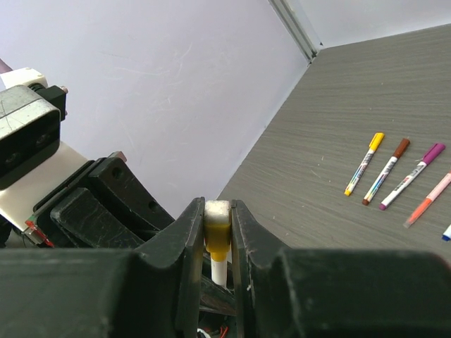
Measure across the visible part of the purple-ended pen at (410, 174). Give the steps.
Physical span ≈ 13.8 cm
Edge pixels: (379, 207), (441, 143)
Span in the image = √((441 - 379)² + (207 - 143)²) = 89 px
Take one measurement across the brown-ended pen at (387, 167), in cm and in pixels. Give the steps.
Physical span ≈ 13.8 cm
Edge pixels: (364, 204), (407, 138)
Span in the image = √((407 - 364)² + (204 - 138)²) = 79 px
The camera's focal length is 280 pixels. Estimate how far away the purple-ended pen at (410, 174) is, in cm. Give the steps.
Depth = focal length × physical span / span in the image = 280 × 13.8 / 89 = 43.4 cm
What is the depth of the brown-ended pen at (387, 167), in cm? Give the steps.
Depth = focal length × physical span / span in the image = 280 × 13.8 / 79 = 48.9 cm
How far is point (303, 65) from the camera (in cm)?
88.8
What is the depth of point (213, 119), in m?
0.792
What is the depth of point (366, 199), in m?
0.463
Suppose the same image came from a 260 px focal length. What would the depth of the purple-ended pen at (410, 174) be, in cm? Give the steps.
Depth = focal length × physical span / span in the image = 260 × 13.8 / 89 = 40.3 cm
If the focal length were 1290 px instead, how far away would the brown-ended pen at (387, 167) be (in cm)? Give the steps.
Depth = focal length × physical span / span in the image = 1290 × 13.8 / 79 = 225.3 cm
